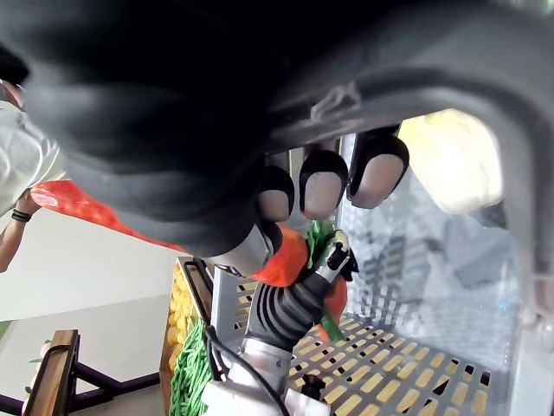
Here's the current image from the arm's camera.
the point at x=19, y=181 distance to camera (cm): 89
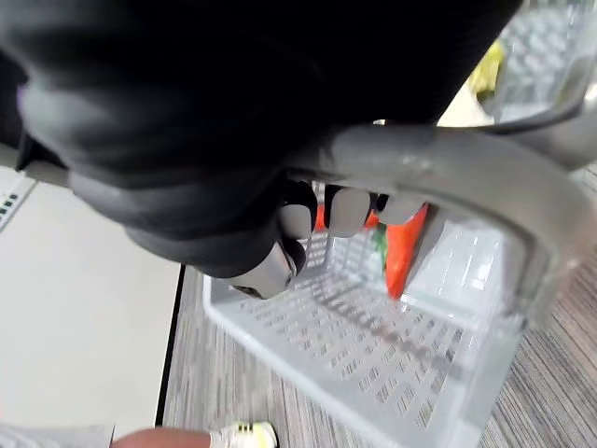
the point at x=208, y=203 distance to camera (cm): 6
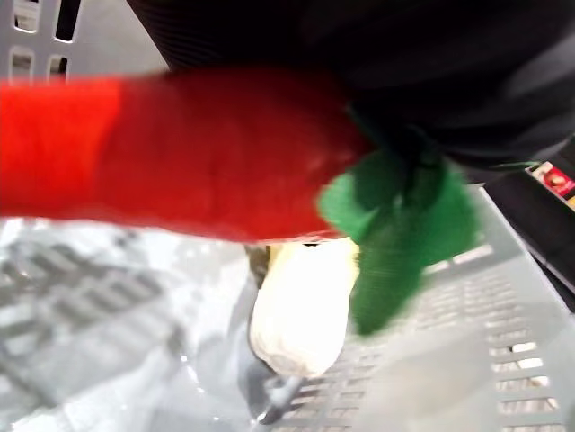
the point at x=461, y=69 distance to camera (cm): 6
